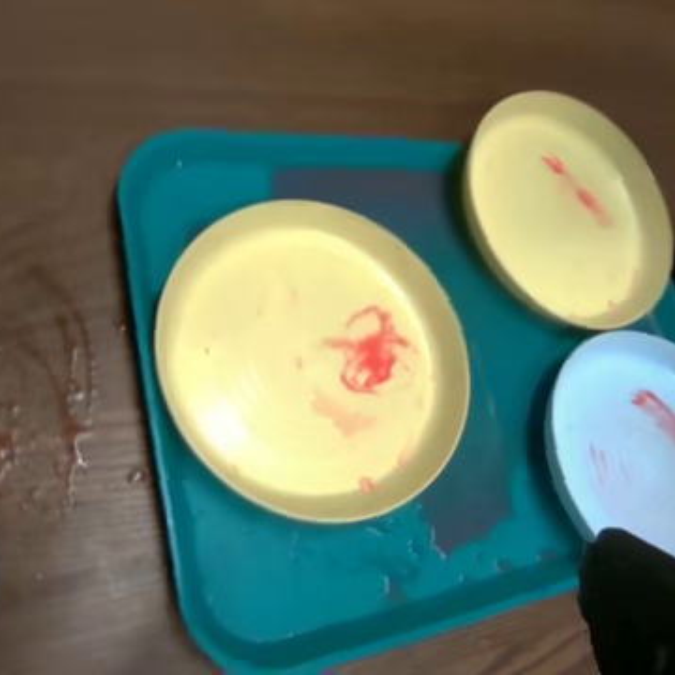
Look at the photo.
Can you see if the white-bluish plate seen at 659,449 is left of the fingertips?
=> No.
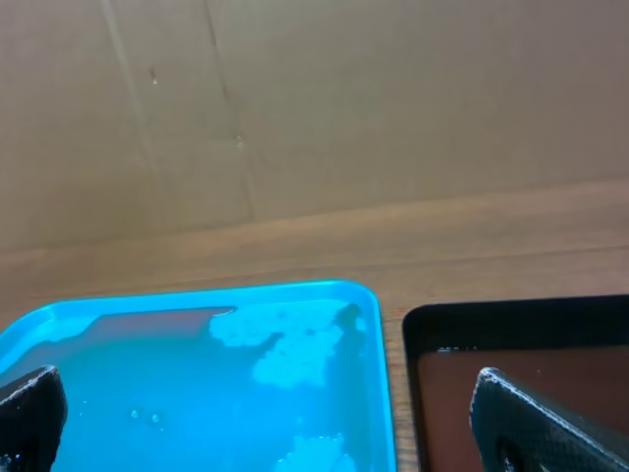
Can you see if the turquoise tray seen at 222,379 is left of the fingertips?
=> Yes.
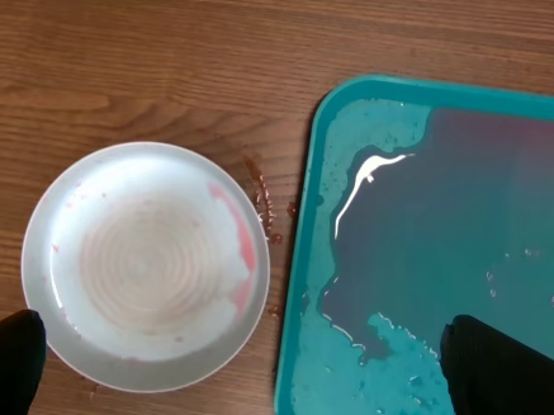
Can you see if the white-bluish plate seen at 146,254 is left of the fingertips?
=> Yes.
